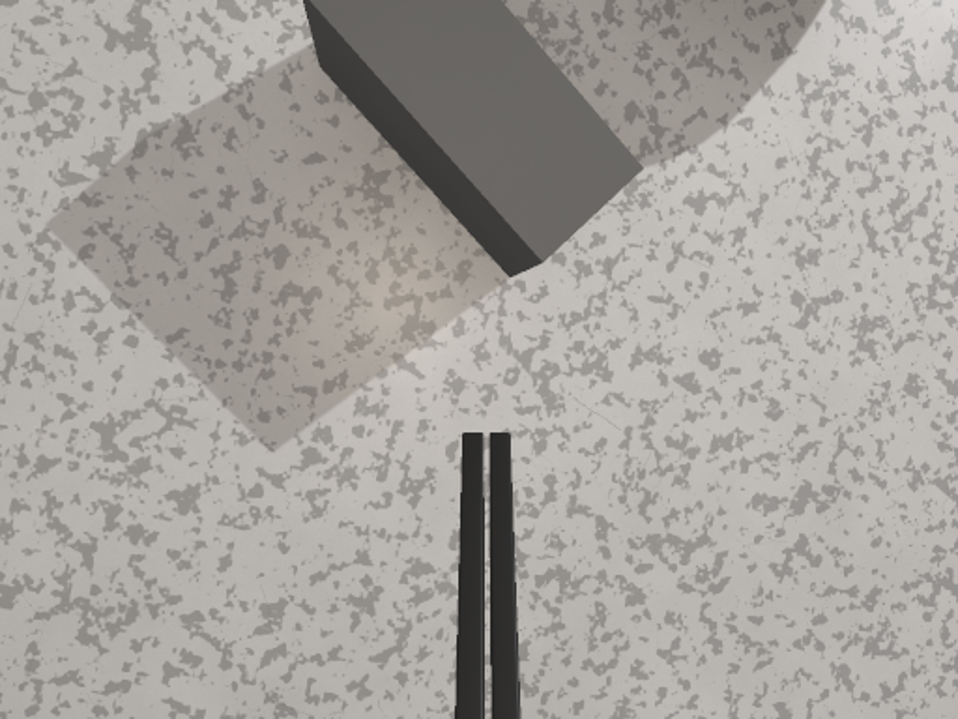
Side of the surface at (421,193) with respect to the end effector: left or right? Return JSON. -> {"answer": "left"}
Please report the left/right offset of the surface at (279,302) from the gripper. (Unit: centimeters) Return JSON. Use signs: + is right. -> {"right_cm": -7.2}
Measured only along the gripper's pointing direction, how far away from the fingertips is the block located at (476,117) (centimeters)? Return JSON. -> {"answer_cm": 11.1}
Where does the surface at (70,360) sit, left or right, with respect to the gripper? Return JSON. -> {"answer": "left"}
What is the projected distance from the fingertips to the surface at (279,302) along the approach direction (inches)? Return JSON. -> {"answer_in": 4.4}
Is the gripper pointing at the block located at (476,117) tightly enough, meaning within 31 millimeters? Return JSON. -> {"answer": true}
